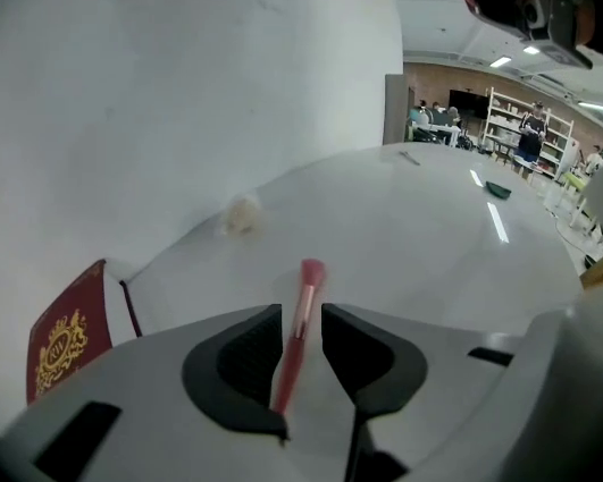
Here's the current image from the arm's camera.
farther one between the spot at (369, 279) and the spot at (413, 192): The spot at (413, 192)
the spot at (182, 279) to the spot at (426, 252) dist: 0.247m
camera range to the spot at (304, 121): 0.313m
